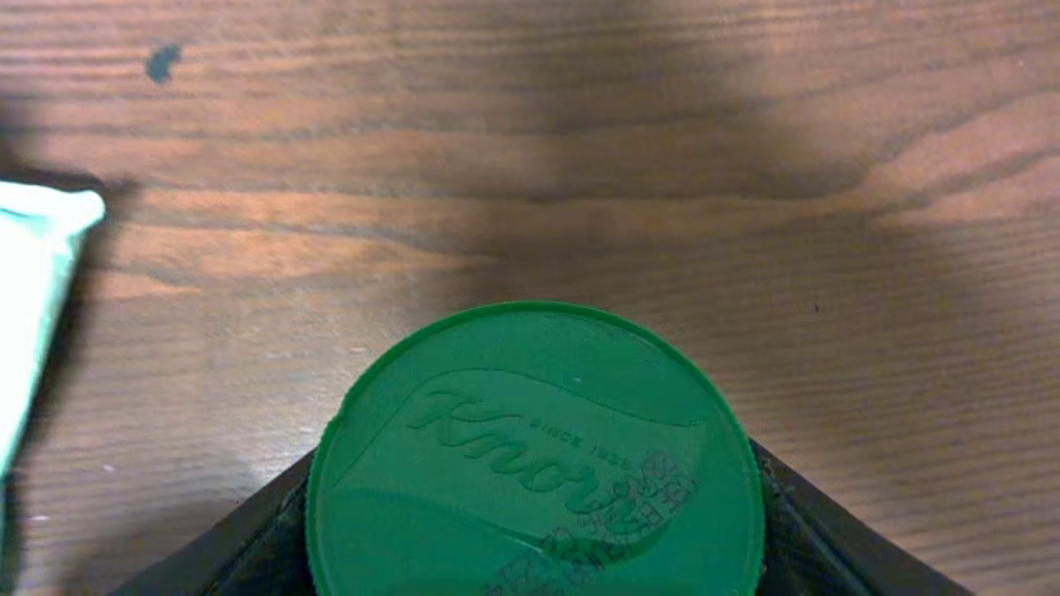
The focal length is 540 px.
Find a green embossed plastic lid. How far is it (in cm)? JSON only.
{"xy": [535, 469], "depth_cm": 6.6}
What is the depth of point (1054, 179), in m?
0.207
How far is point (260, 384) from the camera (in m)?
0.178
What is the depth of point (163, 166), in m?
0.185
